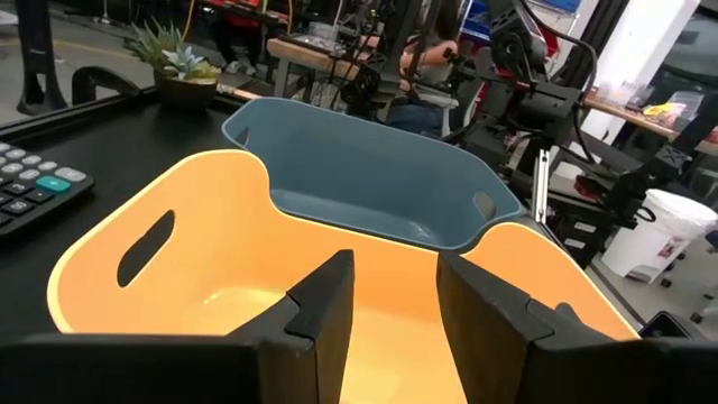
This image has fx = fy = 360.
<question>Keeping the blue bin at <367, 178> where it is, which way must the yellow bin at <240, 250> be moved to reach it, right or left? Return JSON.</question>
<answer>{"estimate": "right"}</answer>
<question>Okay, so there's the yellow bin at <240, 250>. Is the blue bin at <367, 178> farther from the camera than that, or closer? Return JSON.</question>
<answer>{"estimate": "farther"}</answer>
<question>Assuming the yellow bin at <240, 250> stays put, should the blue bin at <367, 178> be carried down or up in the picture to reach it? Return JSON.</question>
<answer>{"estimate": "down"}</answer>
